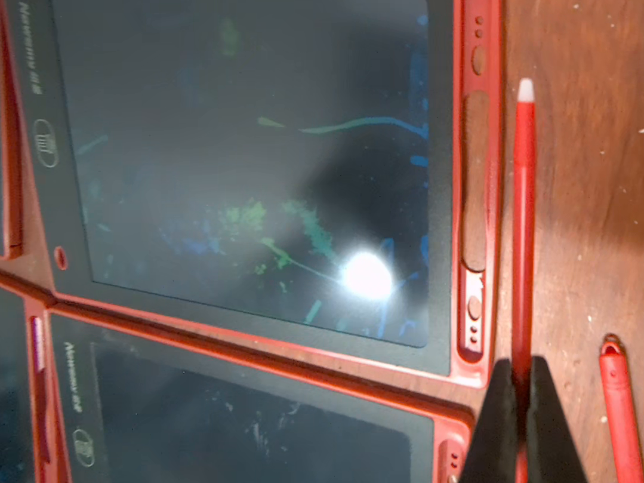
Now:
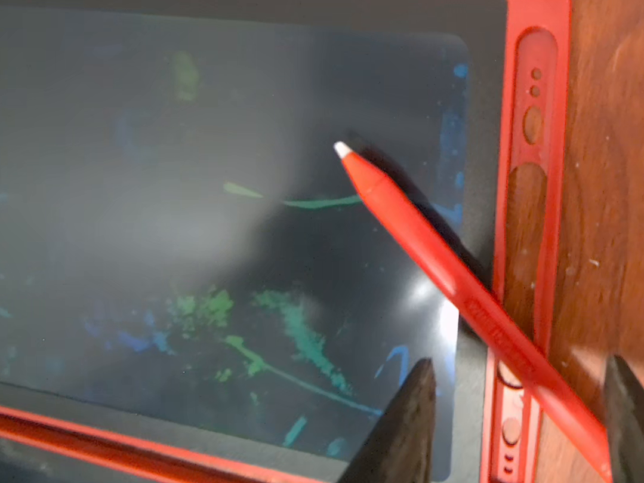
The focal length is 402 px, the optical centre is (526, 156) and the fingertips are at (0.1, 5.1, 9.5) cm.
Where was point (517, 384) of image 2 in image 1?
[477, 269]
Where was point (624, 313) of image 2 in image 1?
[555, 206]
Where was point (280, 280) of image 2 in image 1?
[300, 191]
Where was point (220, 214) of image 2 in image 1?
[257, 142]
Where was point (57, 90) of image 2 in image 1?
[139, 55]
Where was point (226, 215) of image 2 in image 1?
[261, 144]
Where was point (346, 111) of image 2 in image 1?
[345, 58]
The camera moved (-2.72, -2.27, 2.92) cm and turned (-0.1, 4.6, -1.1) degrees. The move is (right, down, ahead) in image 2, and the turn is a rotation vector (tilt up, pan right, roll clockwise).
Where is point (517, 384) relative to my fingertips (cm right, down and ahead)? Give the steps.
Same point in image 1: (477, 269)
Lens distortion: small
Without the rotation = (477, 269) rotated by (0.1, -4.6, 1.1) degrees = (442, 268)
Shift in y = 268 − 384 = -116 px
Pixels from centre = 268 − 156 = 112 px
Depth = (focal length × move down − pixels from centre × move ahead) ÷ shift = (402 × (-2.27) − 112 × 2.92) ÷ (-116) = (-912.54 − 327.04) ÷ (-116) = -1239.58 ÷ (-116) = 10.7 cm
Right of the camera ≈ -0.2 cm
Down from the camera ≈ 5.7 cm
From the fingertips = (right, down, depth) − fingertips = (-0.2, 5.7, 10.7) − (0.1, 5.1, 9.5) = (-0.3, 0.6, 1.2) cm
Between the fingers? maybe
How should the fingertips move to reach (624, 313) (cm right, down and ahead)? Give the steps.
Same point in image 1: (555, 206)
Lens distortion: small
Without the rotation = (555, 206) rotated by (0.1, -4.6, 1.1) degrees = (522, 205)
Shift in y = 205 − 313 = -108 px
Pixels from centre = 205 − 156 = 49 px
Depth = (focal length × move down − pixels from centre × move ahead) ÷ shift = (402 × (-2.27) − 49 × 2.92) ÷ (-108) = (-912.54 − 143.08) ÷ (-108) = -1055.62 ÷ (-108) = 9.8 cm
Right of the camera ≈ 2.4 cm
Down from the camera ≈ 3.6 cm
From the fingertips = (right, down, depth) − fingertips = (2.4, 3.6, 9.8) − (0.1, 5.1, 9.5) = (2.3, -1.5, 0.3) cm
Between the fingers? maybe
